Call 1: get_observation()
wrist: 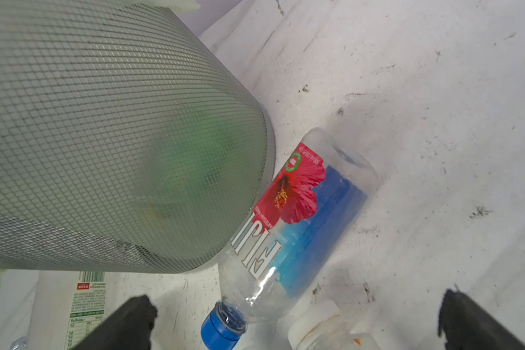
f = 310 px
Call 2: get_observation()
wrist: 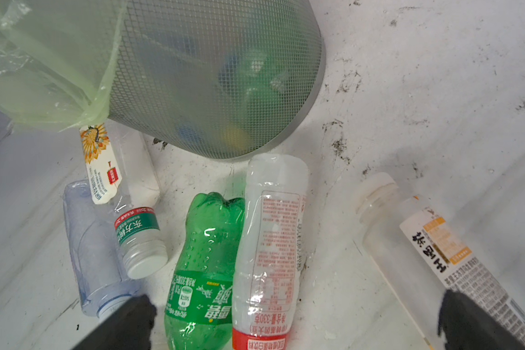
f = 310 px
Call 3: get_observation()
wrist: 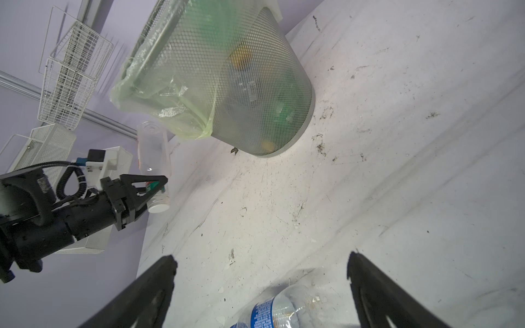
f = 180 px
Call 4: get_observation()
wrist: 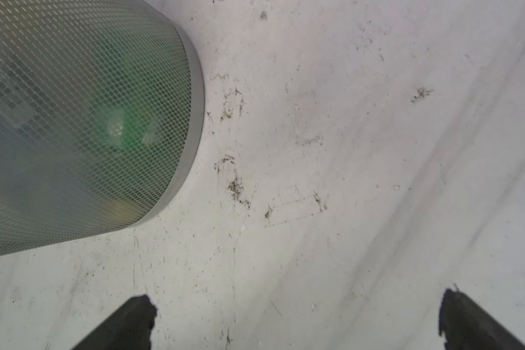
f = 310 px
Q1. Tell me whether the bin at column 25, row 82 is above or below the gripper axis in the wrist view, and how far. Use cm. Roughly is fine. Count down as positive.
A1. -4

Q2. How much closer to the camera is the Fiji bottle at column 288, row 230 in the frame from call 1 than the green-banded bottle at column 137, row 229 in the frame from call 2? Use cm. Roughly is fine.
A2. 10

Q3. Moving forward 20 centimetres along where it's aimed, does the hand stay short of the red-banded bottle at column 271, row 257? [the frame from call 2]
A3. no

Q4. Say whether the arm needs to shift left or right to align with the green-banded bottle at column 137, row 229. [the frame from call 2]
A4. left

